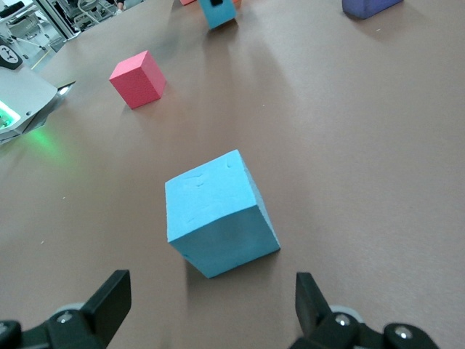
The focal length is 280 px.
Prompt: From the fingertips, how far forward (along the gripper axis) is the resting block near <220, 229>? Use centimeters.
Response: approximately 2 centimeters

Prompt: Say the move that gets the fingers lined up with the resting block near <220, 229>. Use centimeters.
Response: right by 0 centimeters, up by 2 centimeters

